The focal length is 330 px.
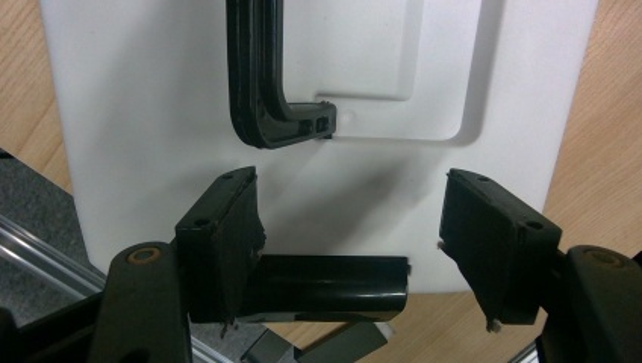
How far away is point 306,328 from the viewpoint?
0.530ft

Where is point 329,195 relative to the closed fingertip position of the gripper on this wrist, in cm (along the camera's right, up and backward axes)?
(-0.7, 0.2, -0.9)

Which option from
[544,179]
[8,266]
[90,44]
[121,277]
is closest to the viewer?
[121,277]

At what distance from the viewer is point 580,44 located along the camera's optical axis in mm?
112

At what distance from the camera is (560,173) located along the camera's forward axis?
15.1cm

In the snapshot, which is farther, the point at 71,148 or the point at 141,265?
the point at 71,148

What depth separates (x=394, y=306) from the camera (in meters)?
0.130

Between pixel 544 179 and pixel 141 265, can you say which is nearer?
pixel 141 265

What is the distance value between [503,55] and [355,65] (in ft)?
0.169

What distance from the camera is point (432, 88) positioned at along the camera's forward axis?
117 millimetres

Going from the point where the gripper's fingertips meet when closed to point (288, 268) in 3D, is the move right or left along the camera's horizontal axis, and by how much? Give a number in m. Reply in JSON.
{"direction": "left", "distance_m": 0.022}

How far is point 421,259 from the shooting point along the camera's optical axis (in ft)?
0.433

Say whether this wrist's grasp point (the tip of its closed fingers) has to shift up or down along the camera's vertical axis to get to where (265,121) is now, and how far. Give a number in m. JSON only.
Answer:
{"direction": "up", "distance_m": 0.021}

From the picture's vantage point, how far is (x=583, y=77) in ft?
0.456

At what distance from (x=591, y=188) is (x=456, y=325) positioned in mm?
93

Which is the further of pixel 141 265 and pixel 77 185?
pixel 77 185

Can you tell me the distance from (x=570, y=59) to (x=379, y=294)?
0.357 feet

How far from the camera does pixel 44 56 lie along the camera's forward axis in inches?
4.86

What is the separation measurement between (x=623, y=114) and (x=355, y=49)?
128 millimetres

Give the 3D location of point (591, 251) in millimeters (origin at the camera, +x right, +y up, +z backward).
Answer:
(54, -14, -66)

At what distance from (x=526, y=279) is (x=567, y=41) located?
0.298ft

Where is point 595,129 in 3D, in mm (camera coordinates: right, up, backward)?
(123, 24, -146)

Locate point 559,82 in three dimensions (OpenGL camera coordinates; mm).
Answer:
(85, 35, -116)

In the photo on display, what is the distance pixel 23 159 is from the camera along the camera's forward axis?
134 mm

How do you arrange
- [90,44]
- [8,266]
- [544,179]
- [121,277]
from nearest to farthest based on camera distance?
[121,277] < [90,44] < [544,179] < [8,266]

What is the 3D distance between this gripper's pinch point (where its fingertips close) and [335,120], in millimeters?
29
